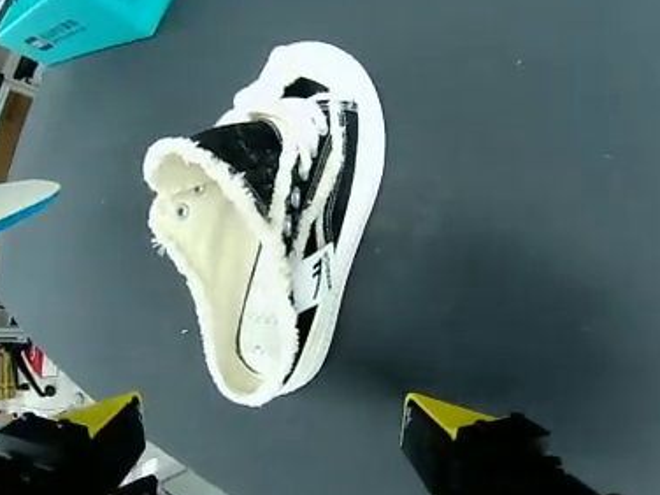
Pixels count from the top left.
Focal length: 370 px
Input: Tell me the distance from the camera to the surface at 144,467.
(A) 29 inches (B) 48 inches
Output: B
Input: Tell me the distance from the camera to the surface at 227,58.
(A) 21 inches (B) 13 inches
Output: B
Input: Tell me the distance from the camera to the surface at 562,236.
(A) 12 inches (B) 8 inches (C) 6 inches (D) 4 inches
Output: B
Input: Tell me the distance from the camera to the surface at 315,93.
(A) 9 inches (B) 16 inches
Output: A
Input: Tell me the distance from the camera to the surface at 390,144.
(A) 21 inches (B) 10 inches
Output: B
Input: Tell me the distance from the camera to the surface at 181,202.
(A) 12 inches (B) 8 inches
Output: B
